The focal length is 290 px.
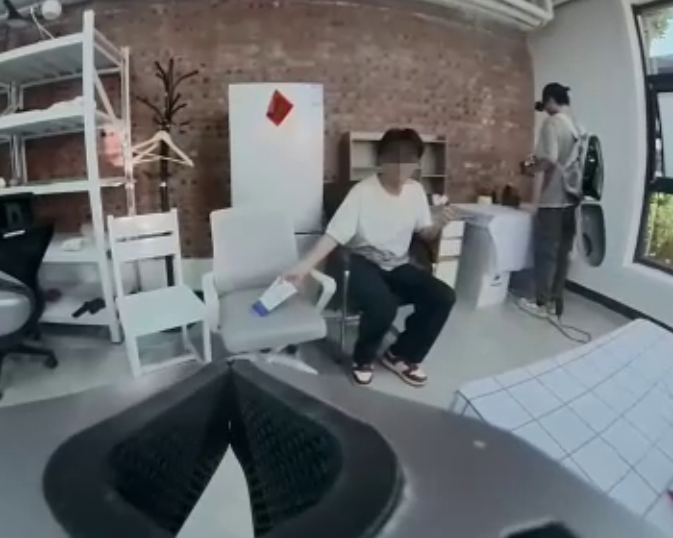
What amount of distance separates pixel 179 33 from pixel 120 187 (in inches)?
49.27

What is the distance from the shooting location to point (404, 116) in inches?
89.50

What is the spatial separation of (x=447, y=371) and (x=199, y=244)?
6.084ft

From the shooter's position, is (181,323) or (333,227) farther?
(333,227)

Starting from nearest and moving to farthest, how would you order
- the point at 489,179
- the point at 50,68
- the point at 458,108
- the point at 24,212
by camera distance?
the point at 24,212
the point at 50,68
the point at 458,108
the point at 489,179

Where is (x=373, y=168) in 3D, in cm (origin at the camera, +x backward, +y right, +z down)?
(-224.8, 31.4, -76.1)

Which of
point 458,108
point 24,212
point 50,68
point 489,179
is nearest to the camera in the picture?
point 24,212

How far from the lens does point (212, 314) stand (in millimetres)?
1171

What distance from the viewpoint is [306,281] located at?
1567 mm

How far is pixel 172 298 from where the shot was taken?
1284 millimetres

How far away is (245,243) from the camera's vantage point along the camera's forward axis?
1442mm

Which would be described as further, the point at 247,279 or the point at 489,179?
the point at 489,179

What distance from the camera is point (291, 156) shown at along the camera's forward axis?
1.50 meters

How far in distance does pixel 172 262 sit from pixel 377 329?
126.7cm

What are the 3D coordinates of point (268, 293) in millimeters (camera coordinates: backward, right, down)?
(-1357, -311, 117)

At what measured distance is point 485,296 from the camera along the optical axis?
7.991ft

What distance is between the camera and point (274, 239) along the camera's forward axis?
59.45 inches

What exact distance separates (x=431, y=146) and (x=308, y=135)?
130.9 centimetres

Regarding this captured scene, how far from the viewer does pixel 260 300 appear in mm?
1342

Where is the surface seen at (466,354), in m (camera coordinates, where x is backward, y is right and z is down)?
(-1.851, 0.801, 0.519)

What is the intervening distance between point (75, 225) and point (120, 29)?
160.1 cm

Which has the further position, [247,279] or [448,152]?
[448,152]

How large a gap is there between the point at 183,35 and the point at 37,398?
2.51 m
